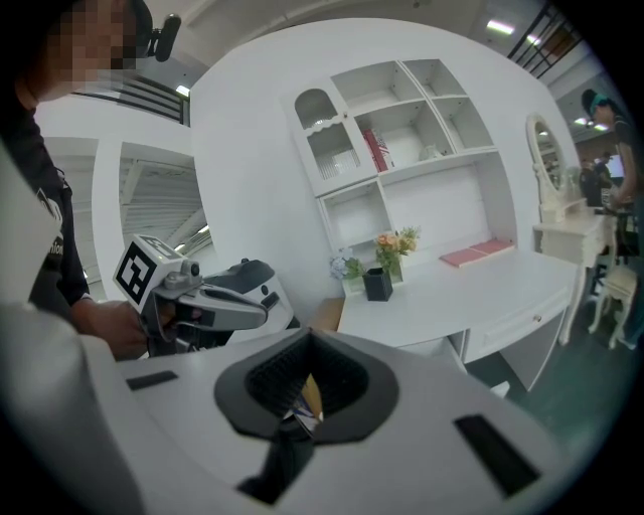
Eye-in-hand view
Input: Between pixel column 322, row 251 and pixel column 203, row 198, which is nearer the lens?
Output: pixel column 322, row 251
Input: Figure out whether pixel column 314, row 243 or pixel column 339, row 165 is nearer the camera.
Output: pixel column 339, row 165
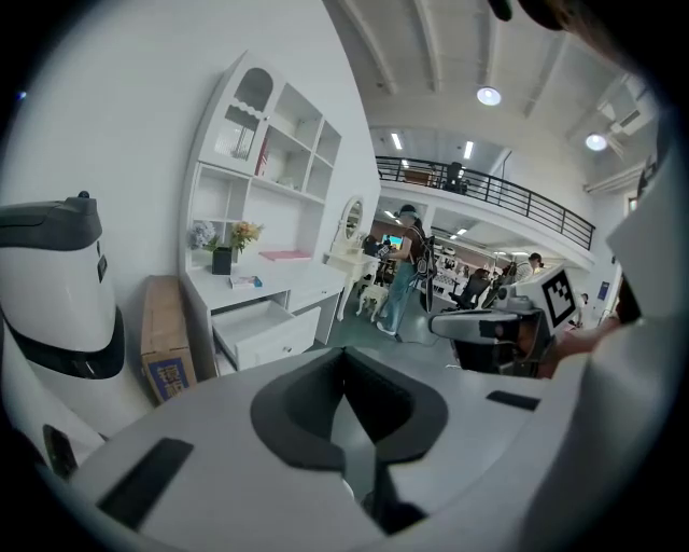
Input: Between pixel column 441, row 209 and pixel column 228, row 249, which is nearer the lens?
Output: pixel column 228, row 249
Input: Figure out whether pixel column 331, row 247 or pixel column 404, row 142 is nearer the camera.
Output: pixel column 331, row 247
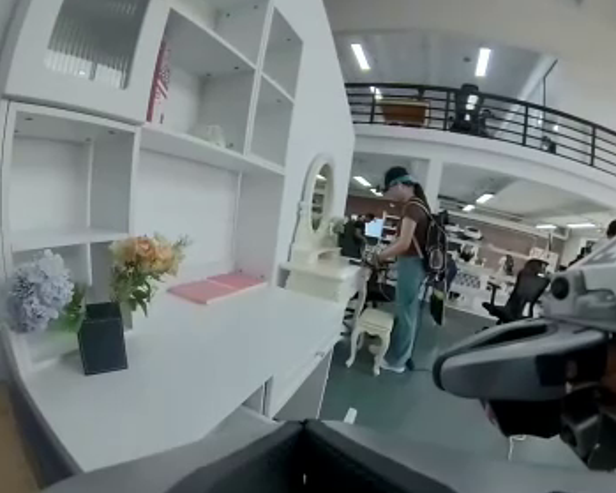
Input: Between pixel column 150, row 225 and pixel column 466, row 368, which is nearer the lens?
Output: pixel column 466, row 368
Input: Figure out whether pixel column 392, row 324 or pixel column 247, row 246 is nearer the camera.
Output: pixel column 247, row 246
